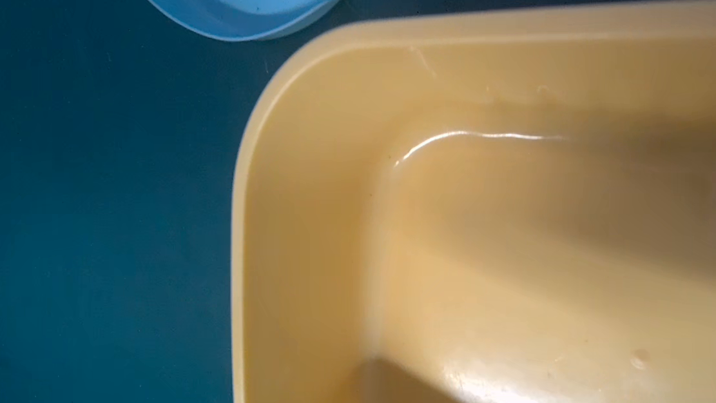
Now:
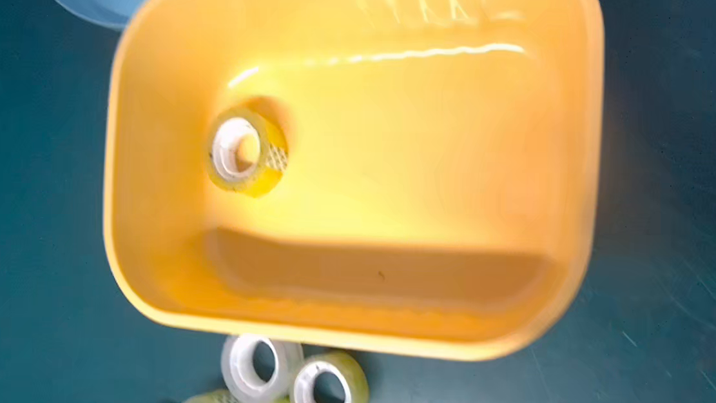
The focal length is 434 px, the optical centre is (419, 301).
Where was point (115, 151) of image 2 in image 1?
[244, 307]
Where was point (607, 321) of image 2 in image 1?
out of view
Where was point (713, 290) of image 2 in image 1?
out of view
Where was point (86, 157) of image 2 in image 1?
[198, 202]
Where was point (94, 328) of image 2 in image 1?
out of view
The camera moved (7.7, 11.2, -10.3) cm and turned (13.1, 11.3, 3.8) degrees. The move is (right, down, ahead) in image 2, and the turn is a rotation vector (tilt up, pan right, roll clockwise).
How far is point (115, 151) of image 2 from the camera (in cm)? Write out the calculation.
In image 1: (244, 307)
Lens distortion: small, but non-square pixels can throw off triangulation
Depth ≈ 22.9 cm
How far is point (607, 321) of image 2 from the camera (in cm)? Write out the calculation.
In image 1: out of view, so can't triangulate
Depth ≈ 22.0 cm
